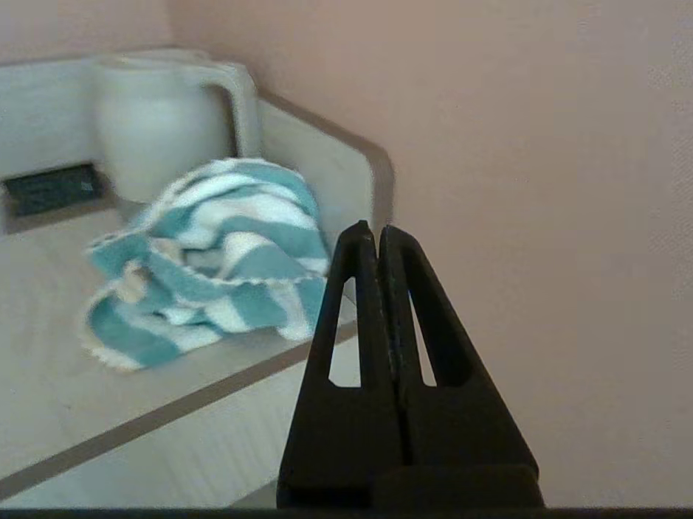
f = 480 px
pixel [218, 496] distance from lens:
16.7 inches
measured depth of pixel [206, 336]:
15.7 inches
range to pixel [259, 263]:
13.9 inches
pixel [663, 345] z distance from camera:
9.6 inches
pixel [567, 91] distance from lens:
9.6 inches
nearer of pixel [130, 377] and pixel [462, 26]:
Pixel [462, 26]
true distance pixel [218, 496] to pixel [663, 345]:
14.8 inches
